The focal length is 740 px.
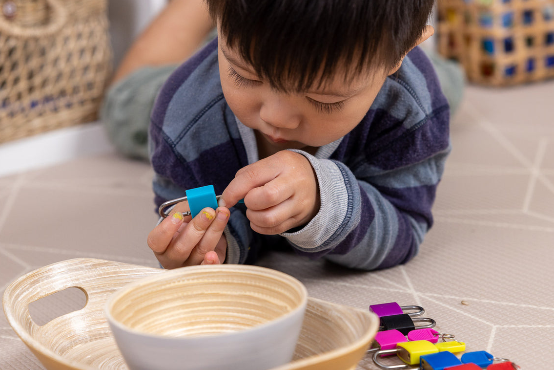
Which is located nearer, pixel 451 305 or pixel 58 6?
pixel 451 305

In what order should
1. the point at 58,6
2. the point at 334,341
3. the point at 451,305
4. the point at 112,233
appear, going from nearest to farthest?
the point at 334,341, the point at 451,305, the point at 112,233, the point at 58,6

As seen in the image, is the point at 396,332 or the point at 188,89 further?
the point at 188,89

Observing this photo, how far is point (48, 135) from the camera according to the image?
121 cm

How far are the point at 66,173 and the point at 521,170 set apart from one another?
0.69 meters

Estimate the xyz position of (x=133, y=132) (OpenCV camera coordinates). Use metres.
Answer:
(-0.23, -0.08, 1.15)

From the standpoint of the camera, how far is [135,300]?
52 cm

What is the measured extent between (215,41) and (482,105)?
820mm

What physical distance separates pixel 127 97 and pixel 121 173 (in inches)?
4.8

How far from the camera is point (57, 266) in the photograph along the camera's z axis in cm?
60

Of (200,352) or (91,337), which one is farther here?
(91,337)

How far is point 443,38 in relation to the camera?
1.66 metres

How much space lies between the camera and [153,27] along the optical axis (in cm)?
124

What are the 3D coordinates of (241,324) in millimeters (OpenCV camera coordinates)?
(-27, 104, 551)

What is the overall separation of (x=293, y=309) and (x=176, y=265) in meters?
0.17

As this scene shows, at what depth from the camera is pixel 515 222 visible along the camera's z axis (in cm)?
89

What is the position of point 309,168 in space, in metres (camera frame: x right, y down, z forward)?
(0.03, -0.01, 0.62)

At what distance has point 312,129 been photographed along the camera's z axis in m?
0.59

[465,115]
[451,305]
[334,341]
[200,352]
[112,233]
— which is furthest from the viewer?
[465,115]

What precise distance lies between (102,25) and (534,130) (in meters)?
0.76

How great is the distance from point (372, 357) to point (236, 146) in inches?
10.1

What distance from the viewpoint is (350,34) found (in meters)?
0.51

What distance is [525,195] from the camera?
973 millimetres
